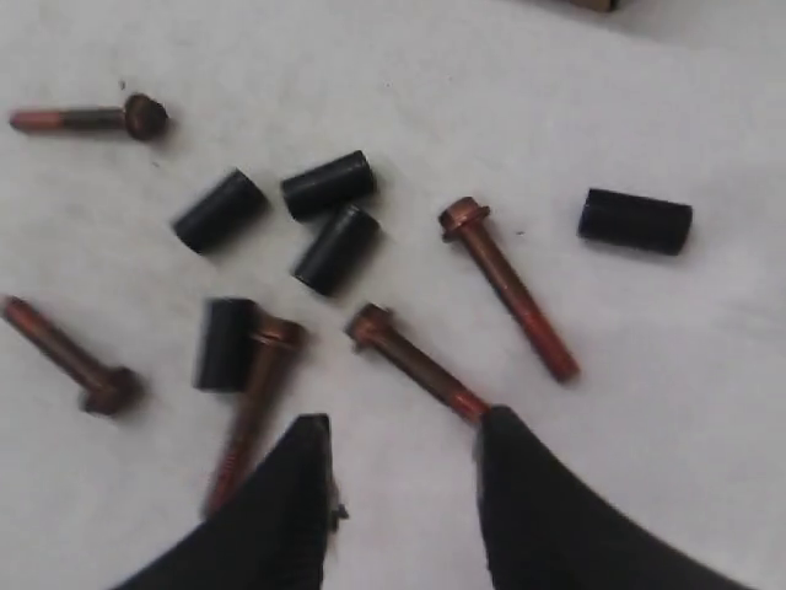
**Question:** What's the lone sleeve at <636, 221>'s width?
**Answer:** 1.7 centimetres.

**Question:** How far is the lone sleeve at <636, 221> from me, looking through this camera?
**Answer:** 19.3 centimetres.

